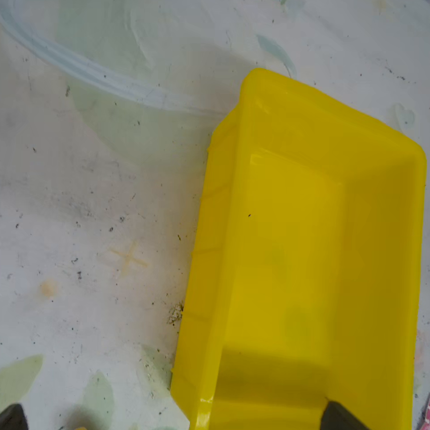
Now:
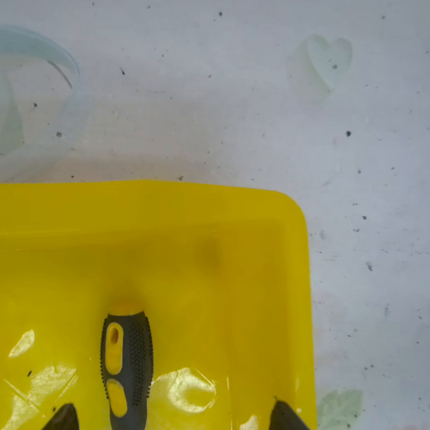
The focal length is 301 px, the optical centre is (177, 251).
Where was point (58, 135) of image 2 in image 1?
hidden
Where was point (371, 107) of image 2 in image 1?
hidden
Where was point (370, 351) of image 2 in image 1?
hidden
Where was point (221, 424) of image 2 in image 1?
[329, 286]
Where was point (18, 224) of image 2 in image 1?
[335, 114]
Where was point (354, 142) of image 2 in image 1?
hidden
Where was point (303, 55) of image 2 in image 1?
[392, 110]
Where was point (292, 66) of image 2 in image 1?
[387, 114]
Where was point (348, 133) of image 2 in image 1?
hidden
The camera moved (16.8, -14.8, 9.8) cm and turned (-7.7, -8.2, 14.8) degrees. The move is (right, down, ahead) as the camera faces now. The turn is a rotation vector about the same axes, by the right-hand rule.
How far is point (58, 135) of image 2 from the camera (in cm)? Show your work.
Match in image 1: hidden, so can't triangulate
Depth ≈ 16.9 cm
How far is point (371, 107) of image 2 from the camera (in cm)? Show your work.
Match in image 1: hidden, so can't triangulate
Depth ≈ 20.4 cm
